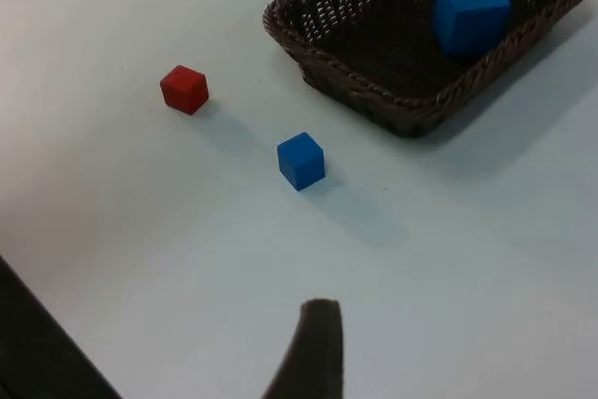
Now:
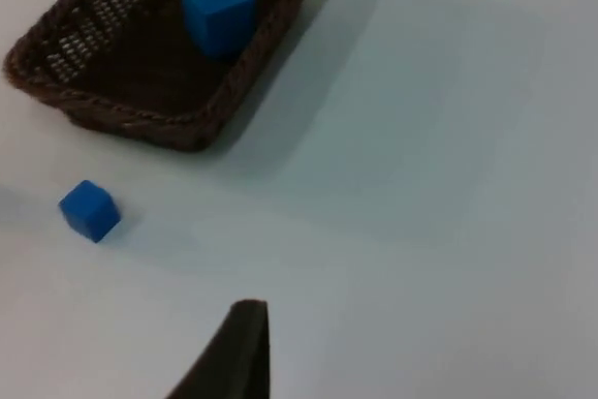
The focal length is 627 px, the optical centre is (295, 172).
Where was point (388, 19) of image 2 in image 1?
out of view
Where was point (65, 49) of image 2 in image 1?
[318, 12]
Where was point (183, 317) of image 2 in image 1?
[357, 284]
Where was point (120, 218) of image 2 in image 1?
[324, 176]
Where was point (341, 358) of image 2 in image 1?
[501, 378]
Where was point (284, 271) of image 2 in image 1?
[464, 276]
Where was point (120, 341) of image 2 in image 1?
[296, 284]
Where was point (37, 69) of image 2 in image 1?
[291, 24]
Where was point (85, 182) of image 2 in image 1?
[304, 134]
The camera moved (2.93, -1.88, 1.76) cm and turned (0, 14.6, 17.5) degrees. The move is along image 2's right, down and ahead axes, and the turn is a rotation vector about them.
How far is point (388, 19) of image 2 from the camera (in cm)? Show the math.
Same point in image 1: out of view, so can't triangulate
Depth by eye ≈ 63.6 cm
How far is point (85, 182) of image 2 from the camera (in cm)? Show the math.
Same point in image 1: (304, 134)
Lens distortion: small
With the camera's turn undone = (304, 134) rotated by (0, -14.6, -17.5) degrees = (131, 157)
Shift in x = 131 - 85 = 46 px
Pixels from centre = 131 - 295 = -164 px
Depth = (focal length × move right - pixels from centre × move ahead) / shift = (627 × 2.93 - (-164) × 1.76) / 46 = (1837.11 - (-288.64)) / 46 = 2125.75 / 46 = 46.2 cm
